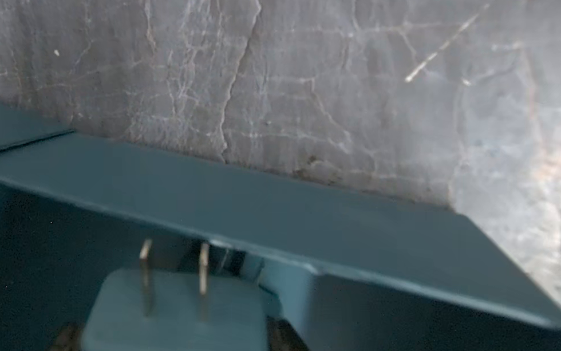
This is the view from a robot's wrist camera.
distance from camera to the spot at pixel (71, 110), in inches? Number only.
6.0
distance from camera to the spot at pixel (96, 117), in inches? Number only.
6.0
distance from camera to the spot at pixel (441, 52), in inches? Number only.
5.3
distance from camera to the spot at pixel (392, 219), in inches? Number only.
4.9
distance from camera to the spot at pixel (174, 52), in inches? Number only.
5.6
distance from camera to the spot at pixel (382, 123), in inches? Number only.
5.6
